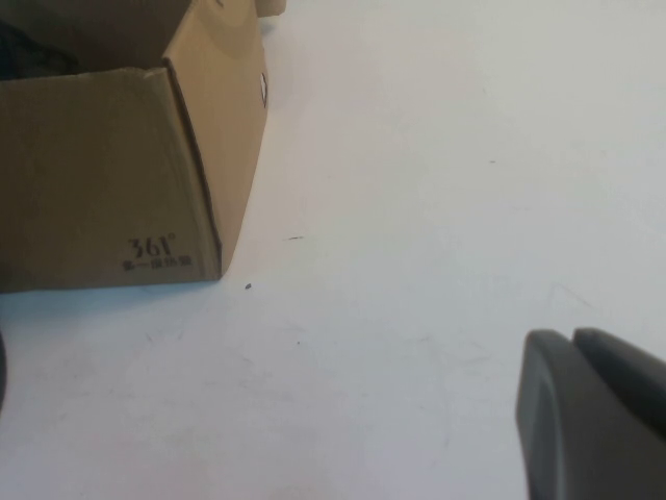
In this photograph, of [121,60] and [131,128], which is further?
[121,60]

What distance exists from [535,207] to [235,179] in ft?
0.58

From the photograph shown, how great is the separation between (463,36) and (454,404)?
401 mm

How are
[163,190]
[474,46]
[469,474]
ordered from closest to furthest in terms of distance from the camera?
1. [469,474]
2. [163,190]
3. [474,46]

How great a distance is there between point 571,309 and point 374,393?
10.6 cm

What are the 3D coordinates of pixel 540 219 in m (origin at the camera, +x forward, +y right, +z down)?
(0.358, 0.123, -0.022)

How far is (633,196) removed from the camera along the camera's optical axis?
1.194 feet

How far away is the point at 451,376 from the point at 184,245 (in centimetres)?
15.2

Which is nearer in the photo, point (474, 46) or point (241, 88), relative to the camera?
point (241, 88)

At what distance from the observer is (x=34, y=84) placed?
0.27 meters

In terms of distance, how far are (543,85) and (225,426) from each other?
357 mm

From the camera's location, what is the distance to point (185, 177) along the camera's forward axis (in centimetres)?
30.5

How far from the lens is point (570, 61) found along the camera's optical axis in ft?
1.66

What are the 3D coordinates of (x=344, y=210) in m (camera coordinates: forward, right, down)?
(0.385, 0.013, -0.028)

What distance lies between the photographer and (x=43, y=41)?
46.0 cm

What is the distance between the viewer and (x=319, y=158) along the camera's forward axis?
17.14 inches

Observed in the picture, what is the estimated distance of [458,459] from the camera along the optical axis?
0.815 feet

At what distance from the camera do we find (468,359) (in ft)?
0.94

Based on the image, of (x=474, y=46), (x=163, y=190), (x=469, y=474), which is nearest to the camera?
(x=469, y=474)

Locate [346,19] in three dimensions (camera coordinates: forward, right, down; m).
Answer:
(0.634, 0.022, -0.239)

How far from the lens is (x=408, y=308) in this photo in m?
0.32

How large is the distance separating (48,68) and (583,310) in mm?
371
